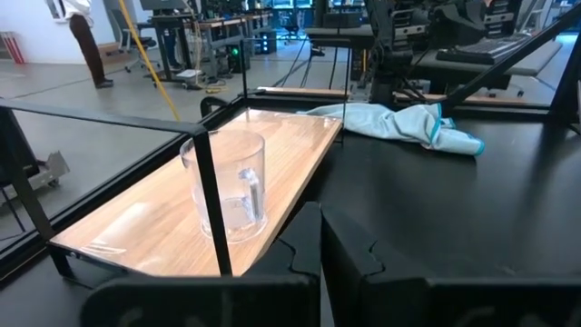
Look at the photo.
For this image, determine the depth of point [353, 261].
0.064 m
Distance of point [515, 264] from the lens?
0.289 m
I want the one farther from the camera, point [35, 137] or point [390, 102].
point [35, 137]
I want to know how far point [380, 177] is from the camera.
0.444 m
